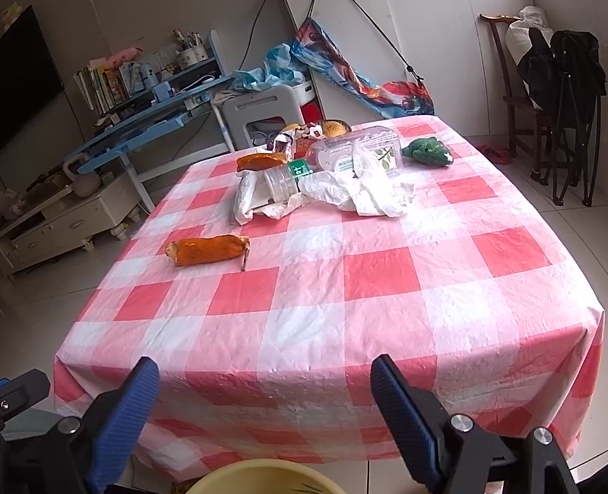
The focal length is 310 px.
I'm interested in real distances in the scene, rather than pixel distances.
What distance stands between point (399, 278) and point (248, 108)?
1.232 meters

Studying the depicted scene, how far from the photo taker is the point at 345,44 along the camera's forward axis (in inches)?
43.10

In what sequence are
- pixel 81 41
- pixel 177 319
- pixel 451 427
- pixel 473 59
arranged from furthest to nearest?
pixel 81 41
pixel 473 59
pixel 177 319
pixel 451 427

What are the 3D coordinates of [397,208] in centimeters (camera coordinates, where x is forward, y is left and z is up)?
(29.2, -9.1, 3.8)

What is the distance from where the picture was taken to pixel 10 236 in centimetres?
159.9

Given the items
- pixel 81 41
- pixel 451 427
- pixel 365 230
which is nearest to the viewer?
pixel 451 427

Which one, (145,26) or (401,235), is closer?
(401,235)

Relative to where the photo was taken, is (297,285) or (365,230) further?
(365,230)

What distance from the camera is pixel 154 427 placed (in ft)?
0.966

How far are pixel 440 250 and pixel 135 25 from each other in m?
1.808

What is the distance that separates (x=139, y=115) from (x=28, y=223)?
1.423 metres

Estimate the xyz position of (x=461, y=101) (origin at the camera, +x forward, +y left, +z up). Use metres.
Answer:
(1.200, -0.739, 0.680)

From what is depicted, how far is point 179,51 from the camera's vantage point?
1.222 meters

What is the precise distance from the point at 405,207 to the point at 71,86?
6.731ft

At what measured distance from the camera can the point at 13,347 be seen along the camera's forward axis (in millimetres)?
1041

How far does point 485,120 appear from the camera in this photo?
1234 millimetres

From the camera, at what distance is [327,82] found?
119.3cm

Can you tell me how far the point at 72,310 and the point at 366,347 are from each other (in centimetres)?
146.5

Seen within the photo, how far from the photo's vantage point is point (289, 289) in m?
0.247

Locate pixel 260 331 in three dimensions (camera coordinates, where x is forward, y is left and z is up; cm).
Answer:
(21.6, 3.0, -6.0)

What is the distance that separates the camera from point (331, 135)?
1.576 ft

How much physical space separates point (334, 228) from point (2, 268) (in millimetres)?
2988
